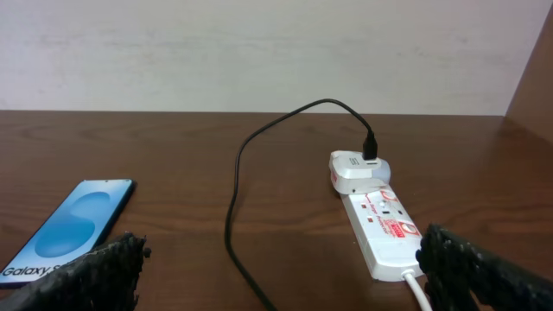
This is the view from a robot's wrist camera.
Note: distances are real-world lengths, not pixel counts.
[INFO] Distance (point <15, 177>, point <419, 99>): 754 millimeters
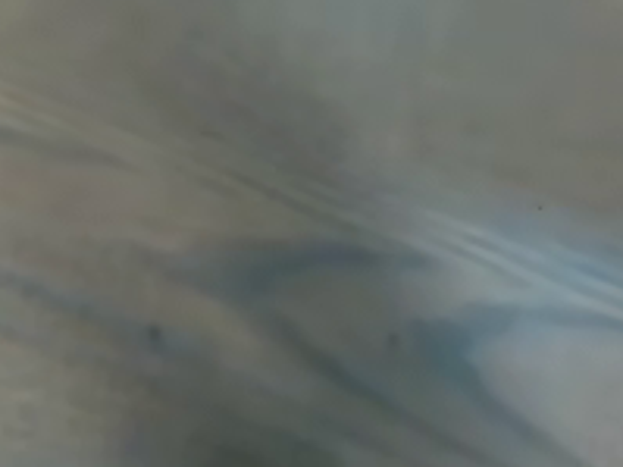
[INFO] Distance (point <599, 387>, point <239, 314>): 154 millimeters
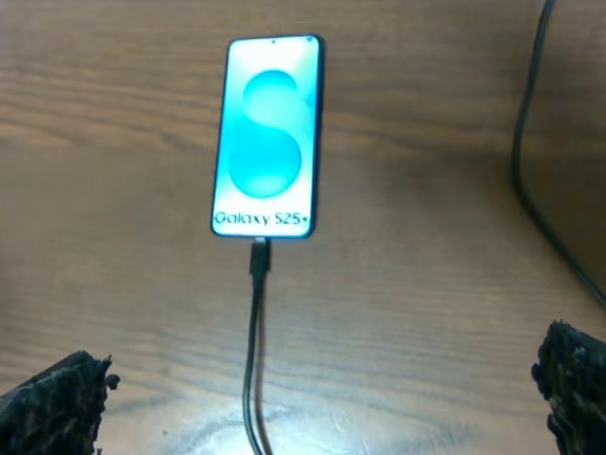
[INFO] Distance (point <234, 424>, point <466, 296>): 178 millimeters
